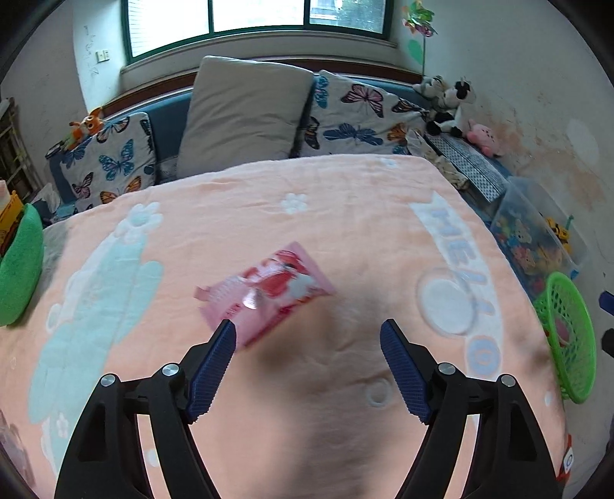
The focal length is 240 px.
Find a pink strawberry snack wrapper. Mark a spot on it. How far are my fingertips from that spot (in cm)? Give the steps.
Where the fingertips would meet: at (305, 322), depth ≈ 13.1 cm
Pink strawberry snack wrapper: at (256, 298), depth ≈ 20.6 cm
Forward = object depth - fingertip depth = 20.6 - 13.1 = 7.5 cm
Right of the fingertips ≈ -4.4 cm
Down from the fingertips ≈ -0.1 cm
Straight-line distance = sqrt(forward^2 + right^2 + down^2) = sqrt(7.5^2 + (-4.4)^2 + (-0.1)^2) = 8.7 cm
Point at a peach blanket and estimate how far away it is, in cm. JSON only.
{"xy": [307, 415], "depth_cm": 17.4}
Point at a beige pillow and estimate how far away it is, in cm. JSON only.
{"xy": [246, 106], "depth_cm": 77.0}
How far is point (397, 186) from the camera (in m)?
0.37
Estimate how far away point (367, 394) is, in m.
0.18
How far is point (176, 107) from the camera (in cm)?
76.7
